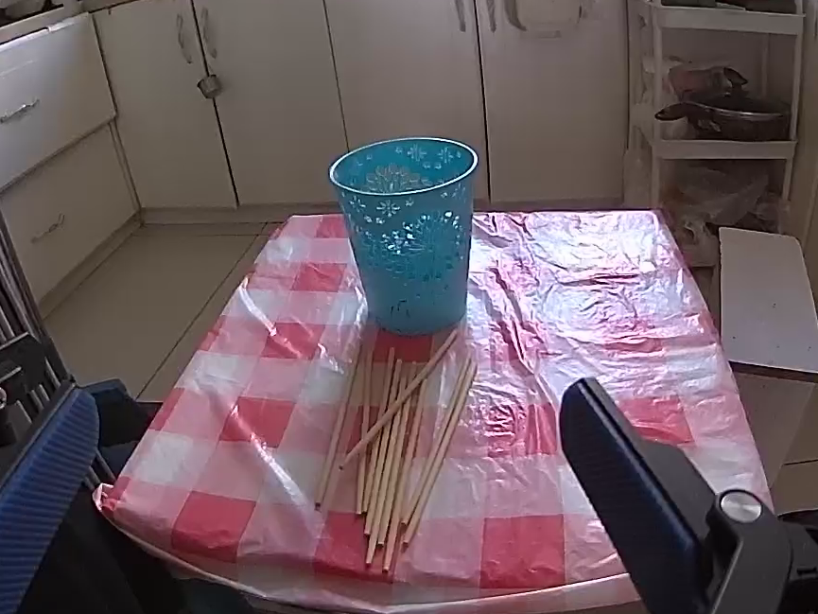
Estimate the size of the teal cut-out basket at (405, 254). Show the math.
Real span ≈ 19.3 cm
Edge pixels: (389, 330), (406, 138)
Span in the image = √((406 - 389)² + (330 - 138)²) = 193 px
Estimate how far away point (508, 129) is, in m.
1.41
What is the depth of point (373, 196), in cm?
48.4
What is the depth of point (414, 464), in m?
0.41
